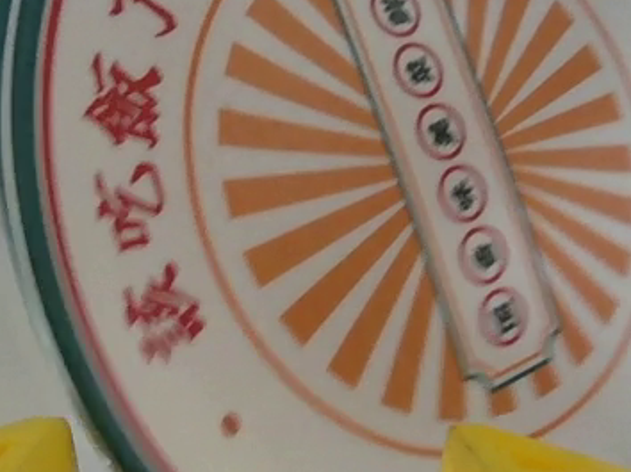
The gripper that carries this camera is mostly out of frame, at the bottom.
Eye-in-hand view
| the round plate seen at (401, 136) side relative to gripper (left/right) | right |
| TCP to the round plate along tool axis (millimetres) | 66 |
| EE vertical move in image to aim at the round plate | up |
